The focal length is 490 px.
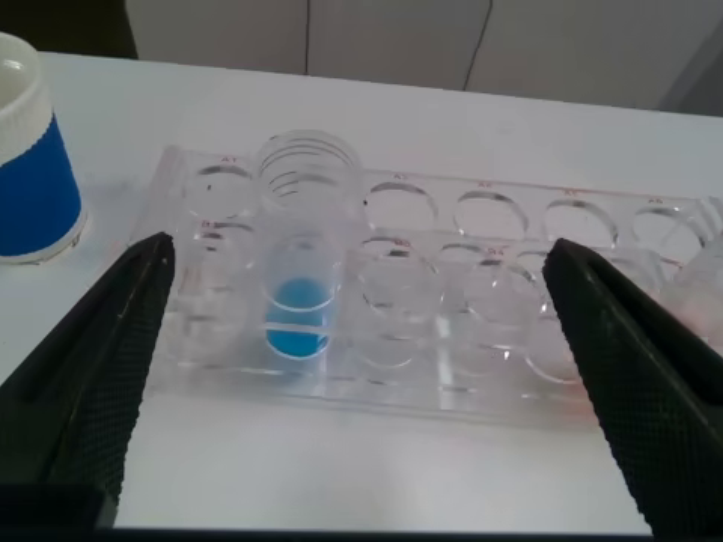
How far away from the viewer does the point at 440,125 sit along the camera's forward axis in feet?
1.130

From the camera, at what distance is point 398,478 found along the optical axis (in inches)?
8.10

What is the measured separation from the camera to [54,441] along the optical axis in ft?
0.206

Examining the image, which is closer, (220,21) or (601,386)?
(601,386)

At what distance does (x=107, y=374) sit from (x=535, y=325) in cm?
15.4

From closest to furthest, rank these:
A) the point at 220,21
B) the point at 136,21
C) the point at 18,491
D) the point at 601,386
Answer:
the point at 18,491
the point at 601,386
the point at 136,21
the point at 220,21

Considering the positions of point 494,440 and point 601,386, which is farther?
point 494,440

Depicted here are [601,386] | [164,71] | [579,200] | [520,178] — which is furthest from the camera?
[164,71]

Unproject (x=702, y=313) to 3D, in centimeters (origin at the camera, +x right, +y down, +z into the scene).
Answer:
(12.4, 1.6, 19.0)

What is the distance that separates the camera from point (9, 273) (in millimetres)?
237

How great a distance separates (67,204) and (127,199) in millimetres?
41

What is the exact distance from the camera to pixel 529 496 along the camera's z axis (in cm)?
20.9

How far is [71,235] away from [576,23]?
101.8cm

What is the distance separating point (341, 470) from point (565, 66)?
104.8cm

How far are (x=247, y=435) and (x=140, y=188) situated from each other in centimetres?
16.5

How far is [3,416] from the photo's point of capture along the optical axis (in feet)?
0.214

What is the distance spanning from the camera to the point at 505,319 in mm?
182

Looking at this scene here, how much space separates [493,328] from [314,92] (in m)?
0.238

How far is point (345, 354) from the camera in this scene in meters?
0.221

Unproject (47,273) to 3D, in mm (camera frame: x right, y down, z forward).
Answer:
(-165, 1, 240)

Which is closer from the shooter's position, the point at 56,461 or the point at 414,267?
the point at 56,461

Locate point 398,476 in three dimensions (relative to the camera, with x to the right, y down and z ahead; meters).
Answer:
(0.015, 0.086, 0.206)

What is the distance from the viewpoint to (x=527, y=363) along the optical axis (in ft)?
0.741
